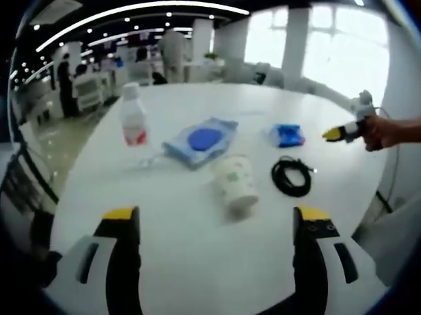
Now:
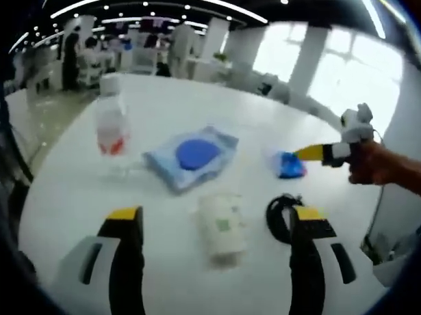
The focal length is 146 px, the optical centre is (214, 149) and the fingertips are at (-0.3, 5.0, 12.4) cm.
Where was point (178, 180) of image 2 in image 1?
[193, 159]
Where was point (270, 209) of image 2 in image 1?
[274, 171]
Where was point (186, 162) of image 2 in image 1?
[197, 146]
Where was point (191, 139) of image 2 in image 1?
[199, 129]
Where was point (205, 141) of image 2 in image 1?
[211, 129]
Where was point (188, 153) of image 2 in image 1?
[198, 139]
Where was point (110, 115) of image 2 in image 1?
[132, 114]
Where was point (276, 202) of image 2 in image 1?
[278, 166]
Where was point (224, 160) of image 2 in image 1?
[227, 139]
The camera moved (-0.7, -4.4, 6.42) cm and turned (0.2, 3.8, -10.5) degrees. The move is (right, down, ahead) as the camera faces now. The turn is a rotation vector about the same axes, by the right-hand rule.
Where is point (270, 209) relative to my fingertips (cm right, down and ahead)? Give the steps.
Same point in image 1: (274, 171)
Lens distortion: too large to triangulate
Estimated depth ≈ 25.3 cm
Right of the camera ≈ 11.0 cm
Down from the camera ≈ 11.8 cm
From the fingertips = (right, down, depth) - fingertips = (11.0, 11.8, 25.3) - (-0.3, 5.0, 12.4) = (11.3, 6.8, 12.9) cm
Would the fingertips close on that exact spot? no
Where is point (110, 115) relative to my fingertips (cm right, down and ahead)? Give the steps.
Same point in image 1: (132, 114)
Lens distortion: too large to triangulate
Estimated depth ≈ 15.1 cm
Right of the camera ≈ -13.6 cm
Down from the camera ≈ -4.5 cm
From the fingertips = (right, down, depth) - fingertips = (-13.6, -4.5, 15.1) - (-0.3, 5.0, 12.4) = (-13.3, -9.5, 2.7) cm
Would the fingertips close on that exact spot? no
